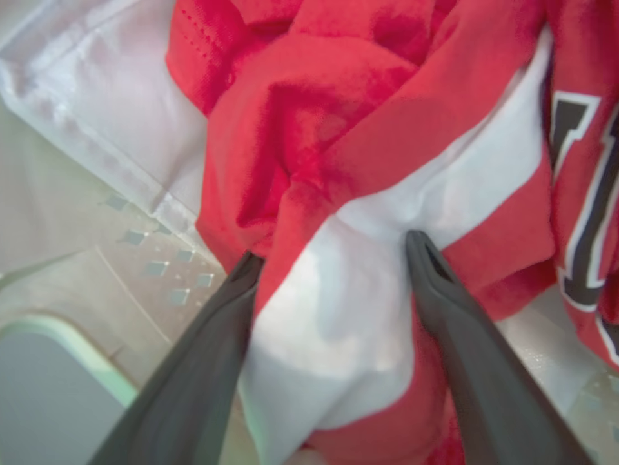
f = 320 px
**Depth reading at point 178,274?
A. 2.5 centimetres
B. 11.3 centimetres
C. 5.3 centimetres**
B.

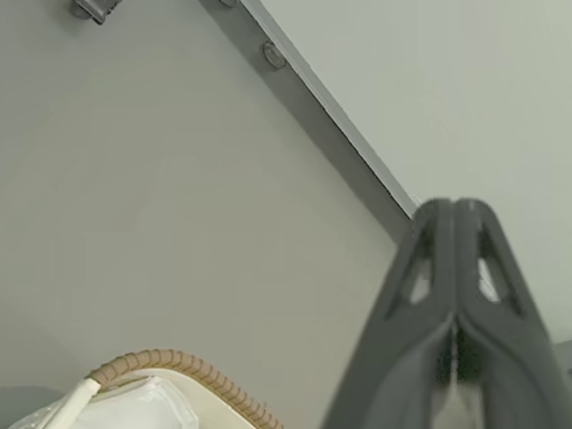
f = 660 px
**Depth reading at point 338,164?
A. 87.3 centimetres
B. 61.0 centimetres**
A.

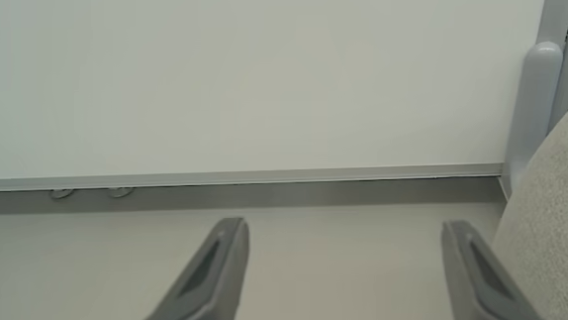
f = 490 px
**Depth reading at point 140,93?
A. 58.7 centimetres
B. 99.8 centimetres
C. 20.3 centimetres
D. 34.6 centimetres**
A.

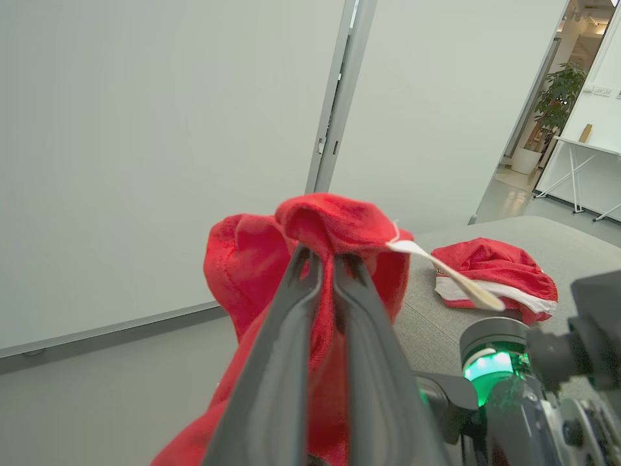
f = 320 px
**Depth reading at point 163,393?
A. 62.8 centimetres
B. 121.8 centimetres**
A.

